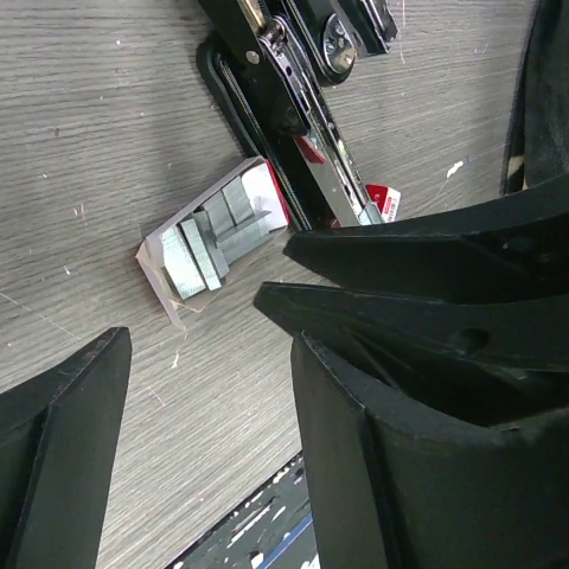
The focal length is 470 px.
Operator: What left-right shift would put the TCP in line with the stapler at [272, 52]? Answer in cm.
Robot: 2.4 cm right
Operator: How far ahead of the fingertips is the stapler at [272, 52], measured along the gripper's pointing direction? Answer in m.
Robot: about 0.103 m
